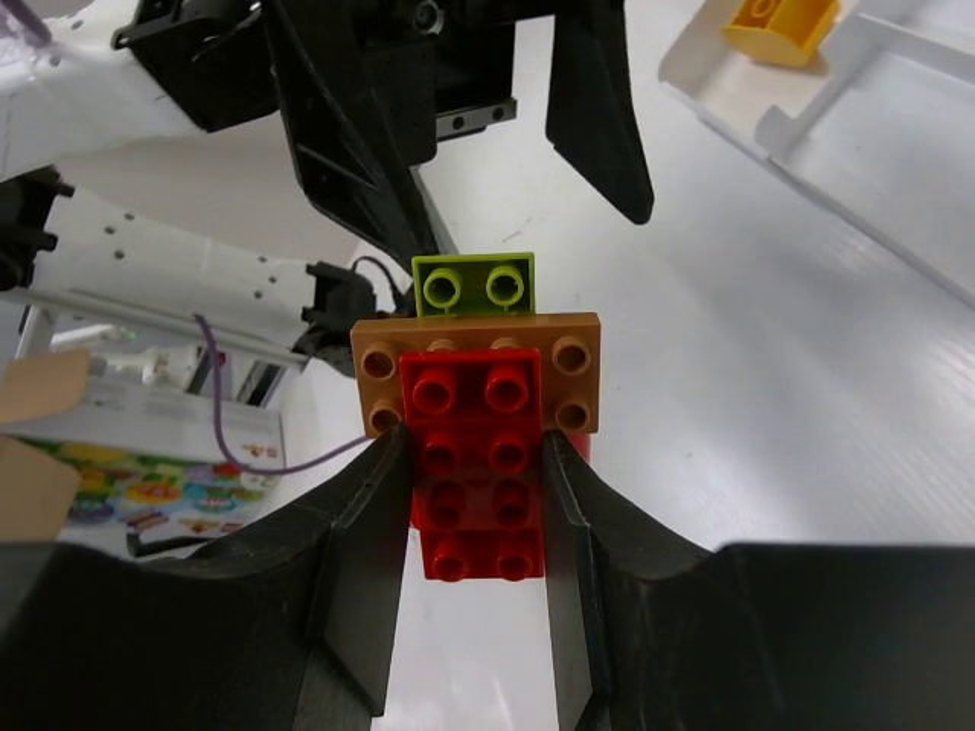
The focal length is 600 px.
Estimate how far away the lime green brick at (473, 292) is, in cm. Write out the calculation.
Real size ≈ 1.6 cm
Opposite edges: (473, 254), (474, 313)
Apparent size = √((474 − 473)² + (313 − 254)²) = 59 px
Distance = focal length × real size ÷ apparent size = 600 × 1.6 ÷ 59 = 16.3 cm
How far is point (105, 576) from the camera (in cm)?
3.9
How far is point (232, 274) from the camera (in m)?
0.483
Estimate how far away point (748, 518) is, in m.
0.327
